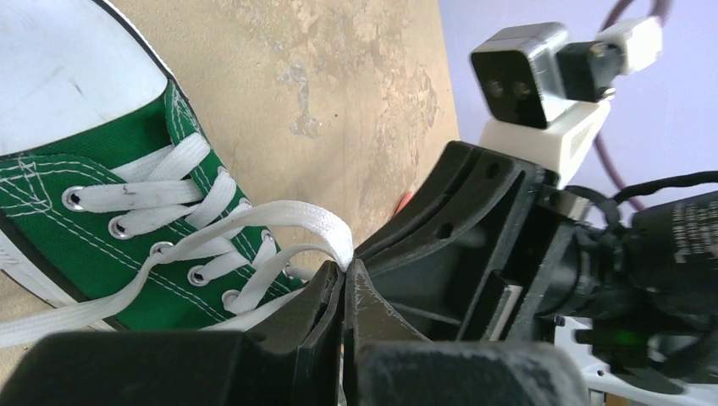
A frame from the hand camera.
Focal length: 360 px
camera-to-surface at (296, 117) distance (cm) = 27.5
the surface at (144, 265) observed depth (cm) = 13.8
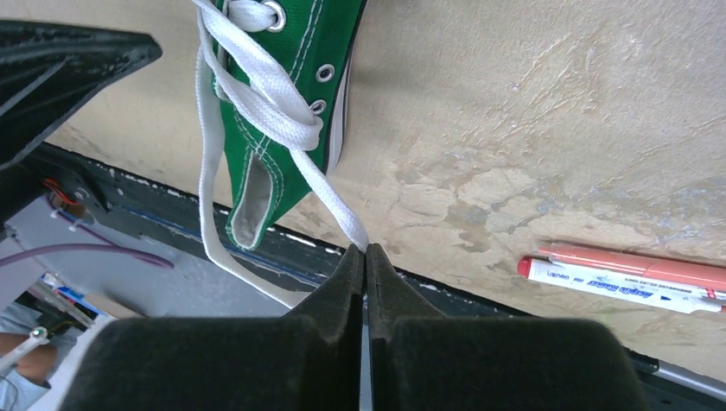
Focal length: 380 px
camera-to-surface at (165, 213) distance (cm) = 39.5
the surface at (632, 141) observed depth (cm) = 16.1
